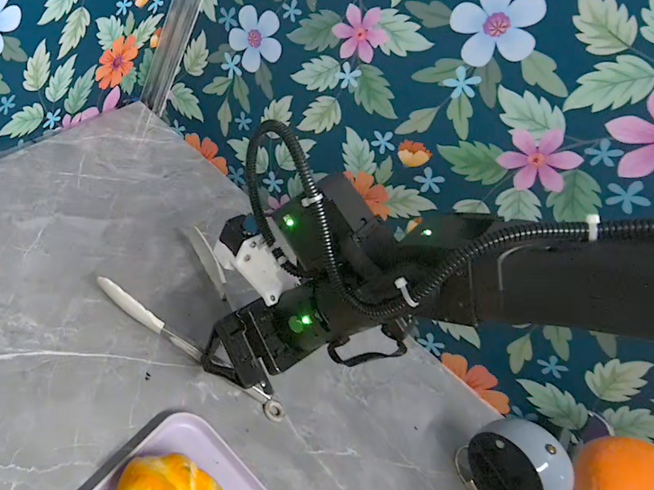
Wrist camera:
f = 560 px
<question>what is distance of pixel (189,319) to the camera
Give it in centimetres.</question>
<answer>Approx. 65.7 cm</answer>
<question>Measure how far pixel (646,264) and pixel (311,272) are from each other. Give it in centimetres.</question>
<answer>Approx. 22.8 cm</answer>
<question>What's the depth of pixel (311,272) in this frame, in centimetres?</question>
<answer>Approx. 54.2 cm</answer>
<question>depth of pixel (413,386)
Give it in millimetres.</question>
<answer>Approx. 780 mm</answer>
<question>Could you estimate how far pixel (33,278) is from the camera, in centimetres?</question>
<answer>Approx. 57.1 cm</answer>
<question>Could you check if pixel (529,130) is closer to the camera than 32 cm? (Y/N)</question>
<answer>N</answer>
